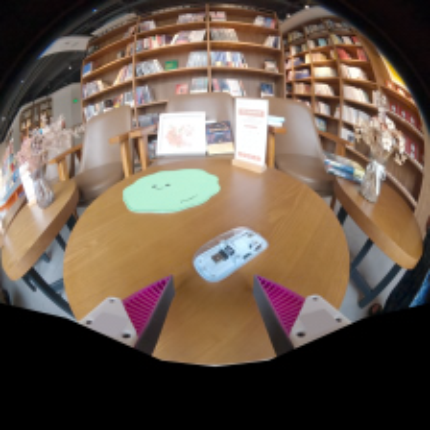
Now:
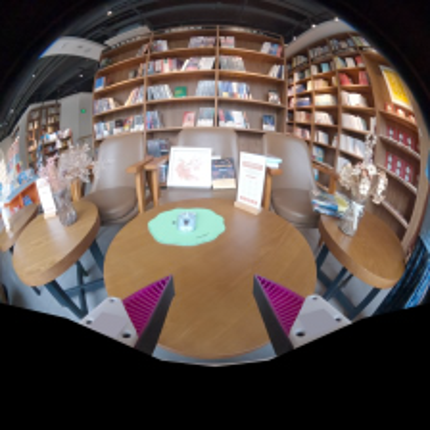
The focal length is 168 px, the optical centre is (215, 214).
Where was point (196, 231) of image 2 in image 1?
[181, 194]
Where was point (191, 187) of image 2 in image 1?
[183, 154]
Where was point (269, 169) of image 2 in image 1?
[272, 128]
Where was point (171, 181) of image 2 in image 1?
[161, 149]
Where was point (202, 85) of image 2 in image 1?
[194, 56]
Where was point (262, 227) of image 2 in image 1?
[269, 187]
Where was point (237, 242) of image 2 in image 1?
[236, 205]
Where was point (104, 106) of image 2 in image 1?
[93, 89]
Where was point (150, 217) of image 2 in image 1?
[127, 184]
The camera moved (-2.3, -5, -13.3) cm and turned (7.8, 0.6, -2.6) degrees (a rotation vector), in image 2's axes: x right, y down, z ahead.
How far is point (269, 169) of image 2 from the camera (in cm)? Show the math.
Match in image 1: (272, 128)
Lens distortion: too large to triangulate
Depth ≈ 87.9 cm
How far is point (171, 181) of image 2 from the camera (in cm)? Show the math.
Match in image 1: (161, 149)
Lens distortion: too large to triangulate
Depth ≈ 110.9 cm
